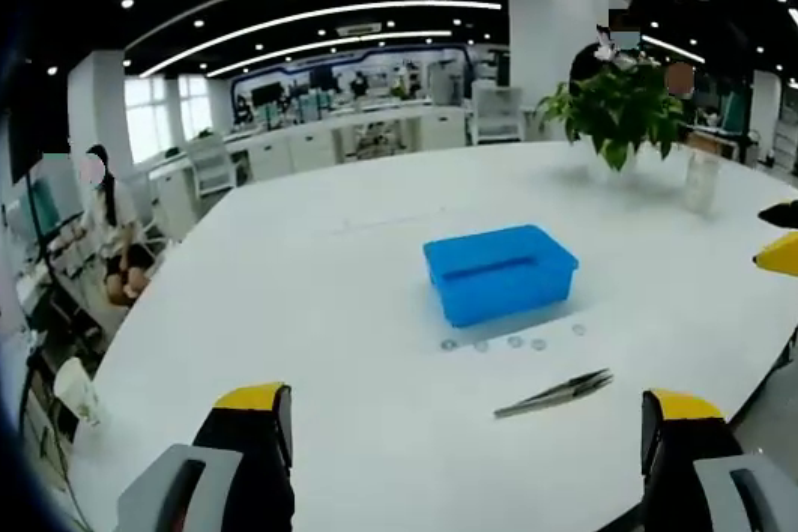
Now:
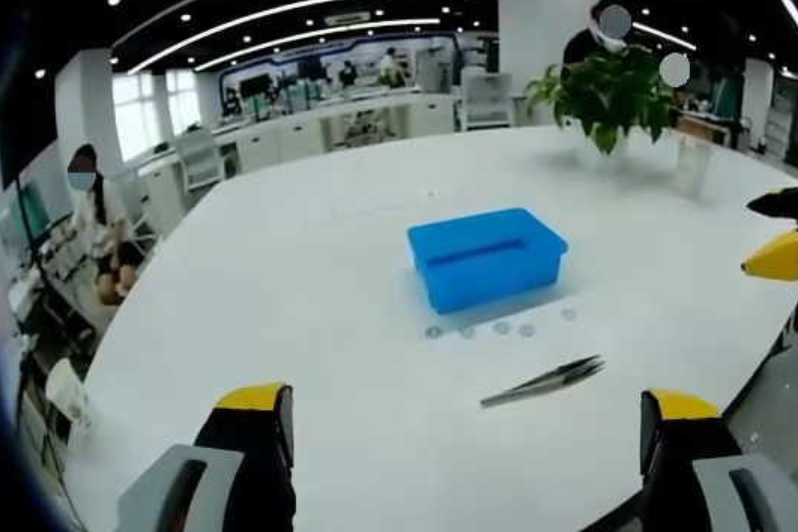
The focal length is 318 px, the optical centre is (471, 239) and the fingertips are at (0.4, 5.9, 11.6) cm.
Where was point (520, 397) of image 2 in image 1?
[531, 409]
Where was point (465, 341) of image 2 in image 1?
[478, 355]
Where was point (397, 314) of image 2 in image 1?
[409, 327]
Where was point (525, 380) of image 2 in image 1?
[536, 393]
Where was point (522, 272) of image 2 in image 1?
[534, 288]
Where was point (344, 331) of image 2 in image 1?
[357, 341]
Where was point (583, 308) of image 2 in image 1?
[593, 324]
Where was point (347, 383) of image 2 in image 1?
[359, 392]
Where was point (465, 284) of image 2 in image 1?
[479, 299]
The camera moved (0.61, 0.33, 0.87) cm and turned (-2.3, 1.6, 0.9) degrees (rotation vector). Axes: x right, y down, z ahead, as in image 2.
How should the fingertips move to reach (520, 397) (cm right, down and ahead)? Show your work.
Same point in image 1: (531, 409)
Lens distortion: too large to triangulate
Estimated depth ≈ 24.4 cm
Right of the camera ≈ 4.2 cm
Down from the camera ≈ 13.5 cm
From the fingertips = (right, down, depth) - fingertips = (4.2, 13.5, 24.4) - (0.4, 5.9, 11.6) = (3.8, 7.6, 12.8) cm
Between the fingers? no
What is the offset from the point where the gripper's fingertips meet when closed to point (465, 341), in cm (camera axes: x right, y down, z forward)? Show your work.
Same point in image 1: (478, 355)
Lens distortion: small
Without the rotation = (478, 355) rotated by (2.3, -1.6, -0.9) degrees = (471, 341)
Disparity in x = 471 - 465 = 6 px, too small to triangulate
Estimated depth ≈ 30.3 cm
Right of the camera ≈ -0.6 cm
Down from the camera ≈ 10.2 cm
From the fingertips = (right, down, depth) - fingertips = (-0.6, 10.2, 30.3) - (0.4, 5.9, 11.6) = (-1.0, 4.3, 18.7) cm
Between the fingers? no
